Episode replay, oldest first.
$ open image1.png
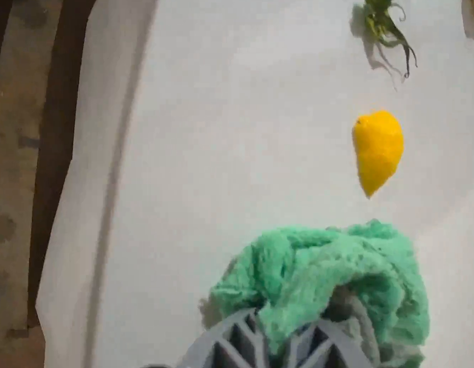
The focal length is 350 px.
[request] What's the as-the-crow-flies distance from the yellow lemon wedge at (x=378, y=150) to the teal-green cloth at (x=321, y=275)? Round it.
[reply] 0.08m or so.
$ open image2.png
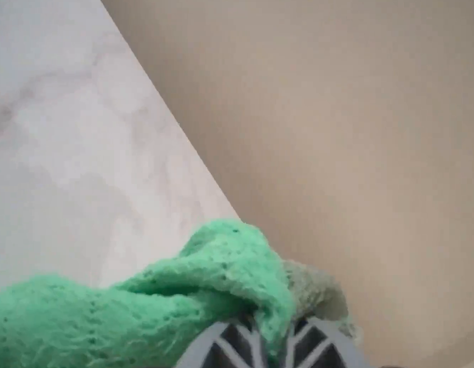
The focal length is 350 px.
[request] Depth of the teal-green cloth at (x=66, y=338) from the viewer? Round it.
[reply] 0.09m, roughly.
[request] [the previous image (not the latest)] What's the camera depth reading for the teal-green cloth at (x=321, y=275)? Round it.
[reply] Close to 0.09m.
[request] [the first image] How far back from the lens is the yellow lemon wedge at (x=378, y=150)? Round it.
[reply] 0.15m from the camera.
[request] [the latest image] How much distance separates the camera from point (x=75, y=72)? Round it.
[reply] I'd say 0.46m.
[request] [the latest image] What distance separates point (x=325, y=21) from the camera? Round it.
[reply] 0.93m from the camera.
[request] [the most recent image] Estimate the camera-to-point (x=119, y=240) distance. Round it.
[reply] About 0.32m from the camera.
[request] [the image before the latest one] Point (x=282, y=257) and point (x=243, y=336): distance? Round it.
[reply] I get 0.03m.
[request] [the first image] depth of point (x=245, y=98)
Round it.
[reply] That's 0.12m.
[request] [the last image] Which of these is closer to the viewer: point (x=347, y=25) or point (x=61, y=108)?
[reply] It looks like point (x=61, y=108) is nearer.
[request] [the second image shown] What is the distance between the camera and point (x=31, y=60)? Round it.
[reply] Roughly 0.37m.
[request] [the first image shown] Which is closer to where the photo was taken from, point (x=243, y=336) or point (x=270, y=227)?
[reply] Point (x=243, y=336) is the nearer one.
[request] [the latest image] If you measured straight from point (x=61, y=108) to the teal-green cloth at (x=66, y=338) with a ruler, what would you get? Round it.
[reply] Approximately 0.33m.
